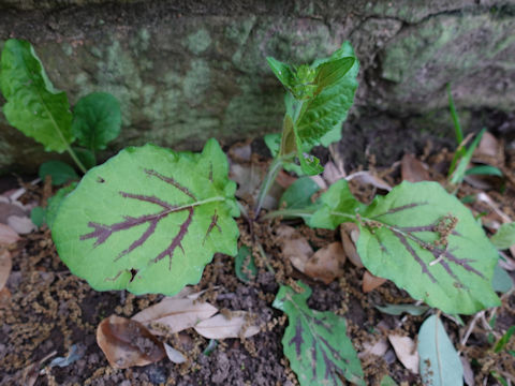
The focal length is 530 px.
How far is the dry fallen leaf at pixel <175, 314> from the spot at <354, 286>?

10.6 cm

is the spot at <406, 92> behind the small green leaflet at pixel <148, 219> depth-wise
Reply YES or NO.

YES

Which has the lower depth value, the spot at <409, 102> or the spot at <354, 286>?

the spot at <354, 286>

